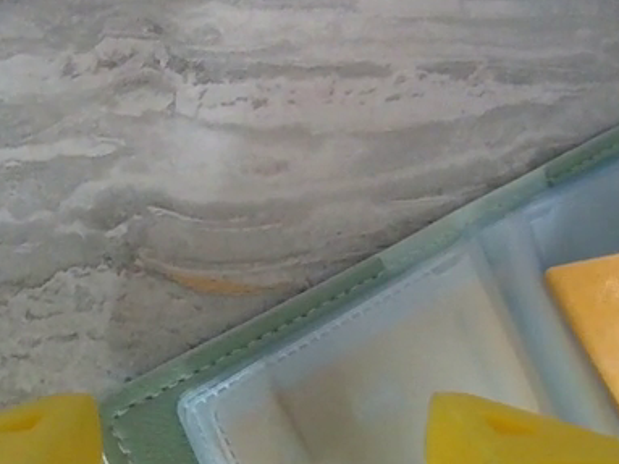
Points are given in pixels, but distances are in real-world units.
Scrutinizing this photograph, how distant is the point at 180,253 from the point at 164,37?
0.039m

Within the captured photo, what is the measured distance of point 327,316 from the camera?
0.119 m

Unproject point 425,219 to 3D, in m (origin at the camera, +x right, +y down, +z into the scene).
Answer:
(0.023, -0.003, 0.129)

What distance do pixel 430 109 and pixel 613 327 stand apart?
55 mm

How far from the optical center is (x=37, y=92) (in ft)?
0.336

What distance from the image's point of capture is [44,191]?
10.3cm

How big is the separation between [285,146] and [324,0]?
0.100 feet

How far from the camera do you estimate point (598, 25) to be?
147 mm

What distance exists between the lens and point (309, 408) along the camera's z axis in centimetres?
11.7

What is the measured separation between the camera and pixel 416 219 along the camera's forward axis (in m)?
0.128

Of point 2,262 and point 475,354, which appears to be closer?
point 2,262

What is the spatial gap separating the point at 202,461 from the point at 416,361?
43 millimetres

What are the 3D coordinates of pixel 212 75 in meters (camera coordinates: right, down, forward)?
(-0.018, -0.029, 0.114)

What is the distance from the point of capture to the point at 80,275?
4.12 inches

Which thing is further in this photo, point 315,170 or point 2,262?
point 315,170

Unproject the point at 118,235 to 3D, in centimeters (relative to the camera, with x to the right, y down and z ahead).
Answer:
(-3.3, 0.1, 10.7)

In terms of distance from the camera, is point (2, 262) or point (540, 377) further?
point (540, 377)

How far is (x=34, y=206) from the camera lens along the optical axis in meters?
0.102

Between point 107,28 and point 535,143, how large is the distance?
3.59 inches

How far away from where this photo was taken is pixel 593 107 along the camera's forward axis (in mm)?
145

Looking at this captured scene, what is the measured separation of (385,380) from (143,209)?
0.054 metres
